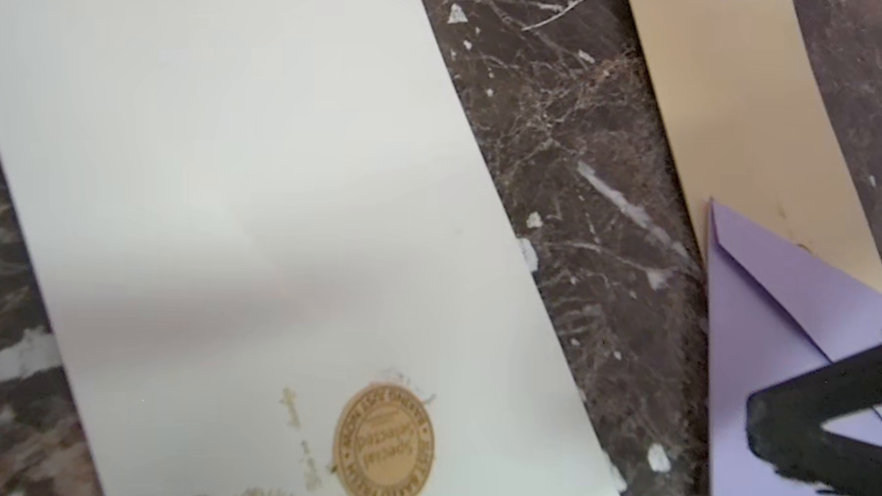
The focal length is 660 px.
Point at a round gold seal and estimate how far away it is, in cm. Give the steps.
Position in the image: (382, 436)
Opposite edges: (334, 447), (433, 447)
Span in pixels = 433 - 334 = 99 px
True span ≈ 2.3 cm
Distance = focal length · true span / span in pixels = 660 · 2.3 / 99 = 15.3 cm
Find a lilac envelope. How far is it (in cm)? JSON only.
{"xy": [793, 314], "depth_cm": 22.5}
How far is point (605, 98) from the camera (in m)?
0.219
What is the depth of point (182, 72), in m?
0.149
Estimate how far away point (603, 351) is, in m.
0.188
